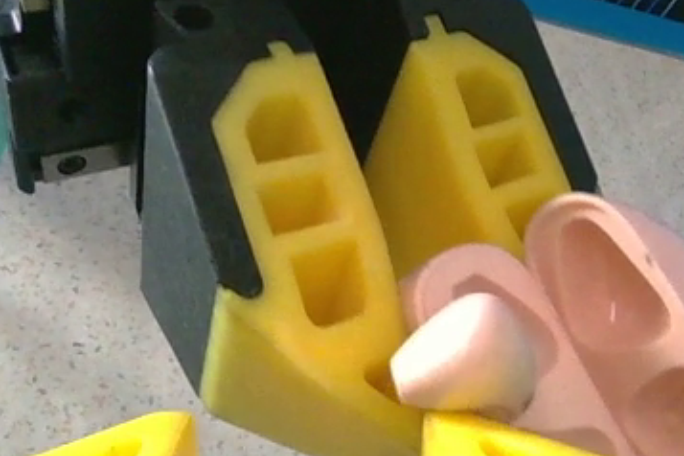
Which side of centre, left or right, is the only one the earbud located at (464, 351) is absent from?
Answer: Left.
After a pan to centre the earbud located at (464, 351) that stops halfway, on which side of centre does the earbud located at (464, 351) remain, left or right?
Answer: Right.
